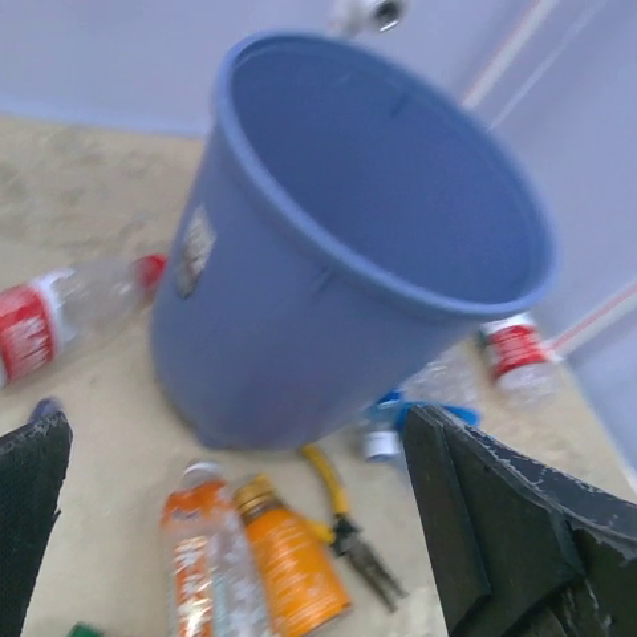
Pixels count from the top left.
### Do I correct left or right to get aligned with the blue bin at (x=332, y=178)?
Right.

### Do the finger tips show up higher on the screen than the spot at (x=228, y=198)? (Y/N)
N.

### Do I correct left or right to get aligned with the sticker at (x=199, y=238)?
Left.

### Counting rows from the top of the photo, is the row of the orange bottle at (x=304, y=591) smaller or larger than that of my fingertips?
Larger.

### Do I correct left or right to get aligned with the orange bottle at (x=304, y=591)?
Right.

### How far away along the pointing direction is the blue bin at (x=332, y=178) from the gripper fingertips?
34 cm.

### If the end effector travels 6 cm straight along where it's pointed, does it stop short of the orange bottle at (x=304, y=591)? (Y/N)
N.

